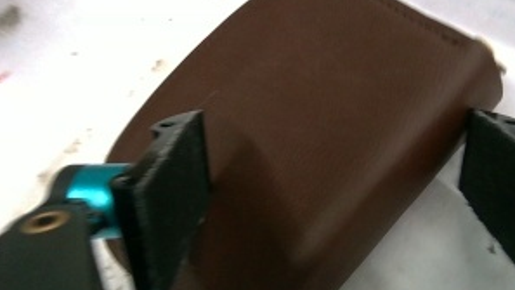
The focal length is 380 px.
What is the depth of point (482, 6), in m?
0.13
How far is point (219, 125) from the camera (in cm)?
10.7
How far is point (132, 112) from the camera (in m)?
0.16
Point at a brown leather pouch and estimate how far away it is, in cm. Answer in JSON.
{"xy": [333, 82], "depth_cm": 9.9}
